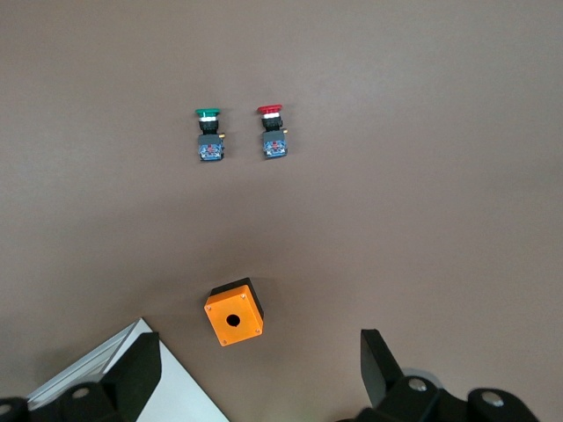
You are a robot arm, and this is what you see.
the depth at the orange box at (234, 314)? Tell me briefly.
Answer: 544mm.
Does the camera see point (90, 113) from a shorter distance than point (259, 403)? Reply YES or NO.
Answer: YES
Checking: how far is the orange box at (234, 314) from point (457, 174)? Tell me briefly.
Answer: The distance is about 430mm.
depth of point (457, 174)
Tell me briefly.
Answer: Looks like 557mm.
